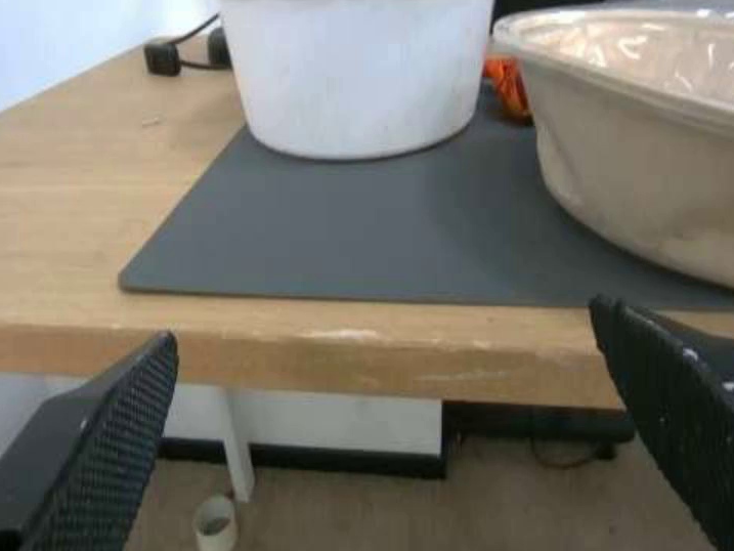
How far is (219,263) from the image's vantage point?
248mm

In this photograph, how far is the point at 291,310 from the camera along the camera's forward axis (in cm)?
21.7

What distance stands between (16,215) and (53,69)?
658 millimetres

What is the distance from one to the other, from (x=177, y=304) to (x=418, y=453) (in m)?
0.929

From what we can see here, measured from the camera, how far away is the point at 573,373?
0.620 ft

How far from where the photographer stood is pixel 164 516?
1.052 m

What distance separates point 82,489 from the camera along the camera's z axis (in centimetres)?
7.7

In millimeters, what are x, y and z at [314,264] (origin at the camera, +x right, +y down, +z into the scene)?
(-26, -4, 242)

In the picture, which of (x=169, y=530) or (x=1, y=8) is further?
(x=169, y=530)

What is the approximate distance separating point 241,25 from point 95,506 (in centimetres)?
28.8

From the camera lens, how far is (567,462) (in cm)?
116.5

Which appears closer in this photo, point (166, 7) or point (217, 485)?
point (166, 7)

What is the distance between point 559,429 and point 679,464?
1.201 m

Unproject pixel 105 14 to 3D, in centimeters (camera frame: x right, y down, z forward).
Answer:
(-43.4, -32.5, 80.2)

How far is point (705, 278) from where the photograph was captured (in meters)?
0.207

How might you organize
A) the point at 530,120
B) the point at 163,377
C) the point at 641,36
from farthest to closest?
the point at 530,120 → the point at 641,36 → the point at 163,377

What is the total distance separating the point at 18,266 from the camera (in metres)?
0.269

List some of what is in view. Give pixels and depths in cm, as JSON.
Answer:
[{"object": "big white bowl", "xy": [360, 47], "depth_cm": 30.0}]
